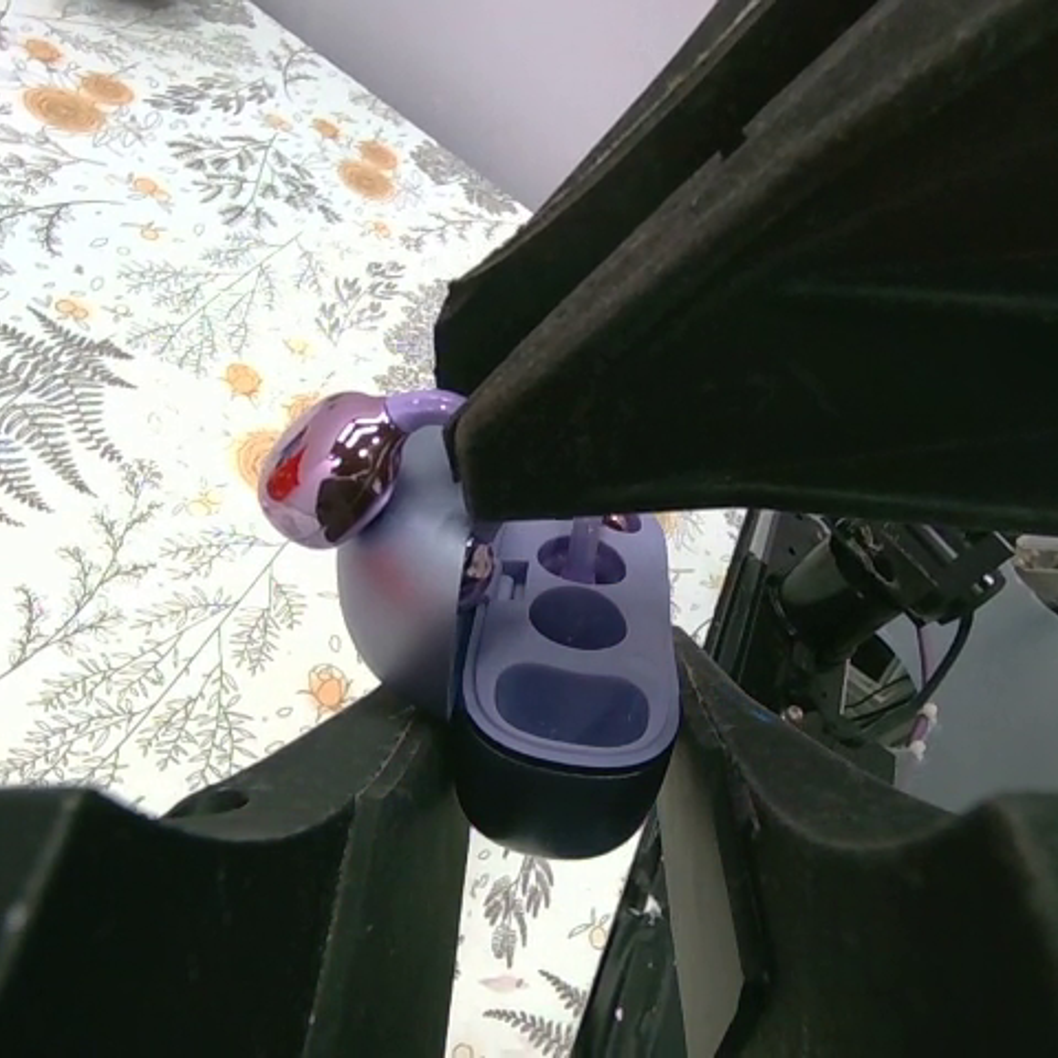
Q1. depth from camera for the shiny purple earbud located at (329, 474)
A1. 0.089m.

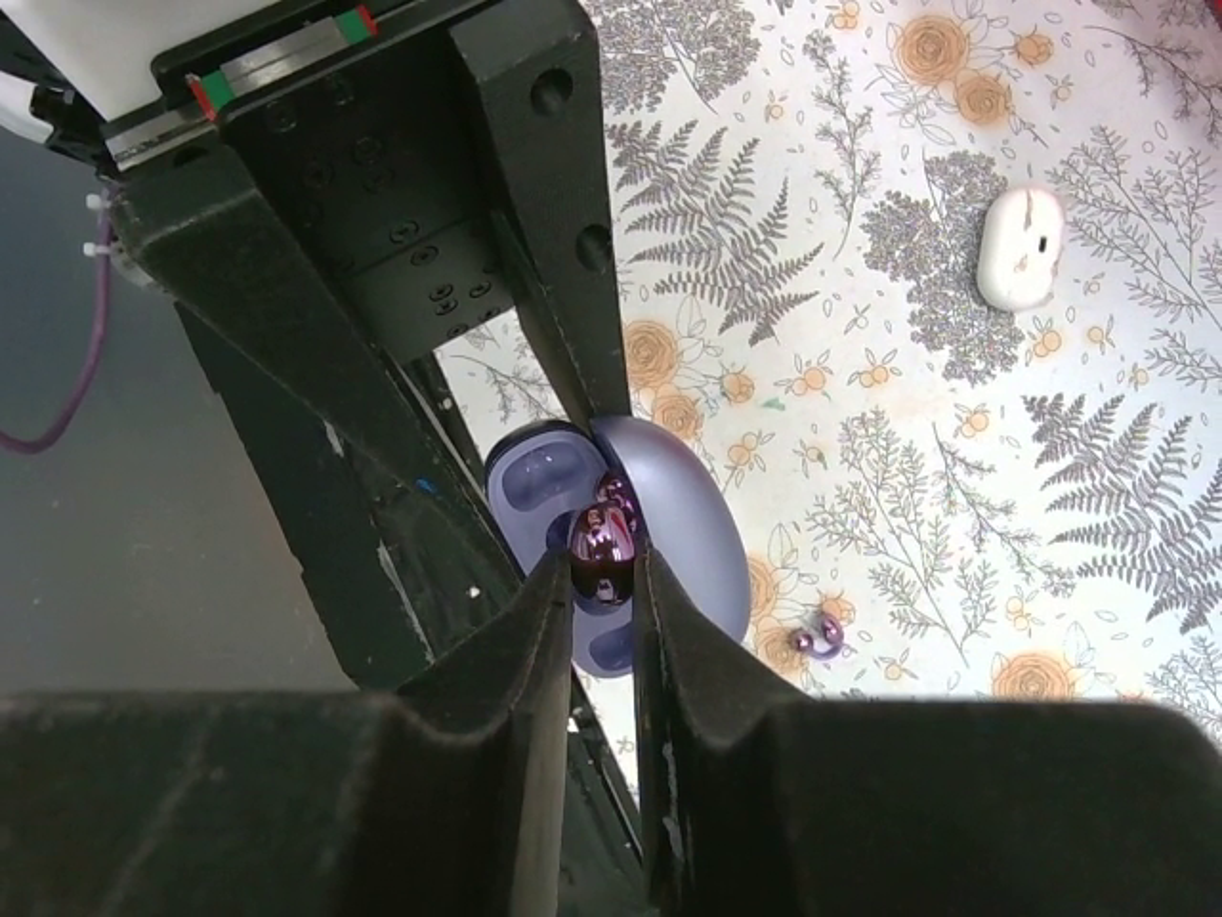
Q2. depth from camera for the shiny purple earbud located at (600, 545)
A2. 0.134m.

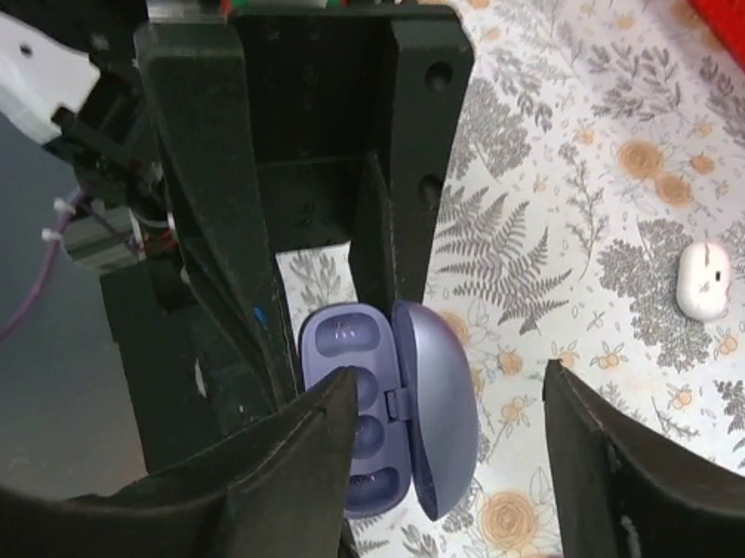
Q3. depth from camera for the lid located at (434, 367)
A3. 0.157m.

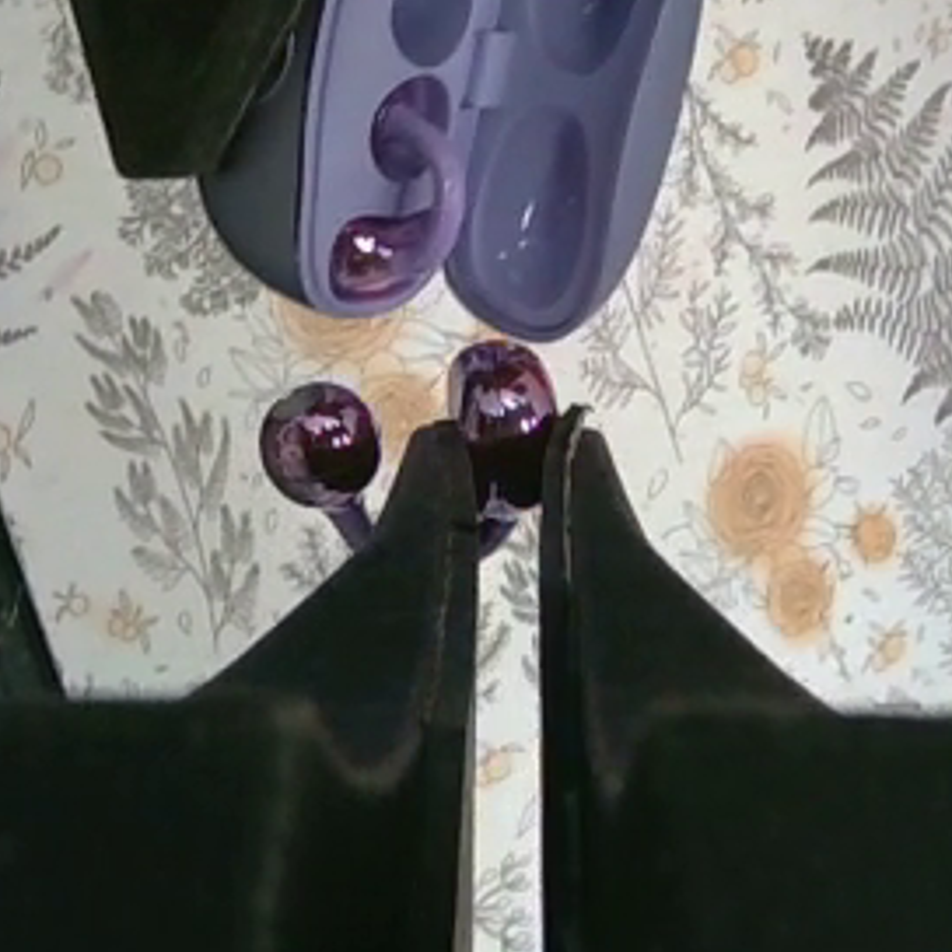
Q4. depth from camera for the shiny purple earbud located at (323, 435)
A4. 0.140m.

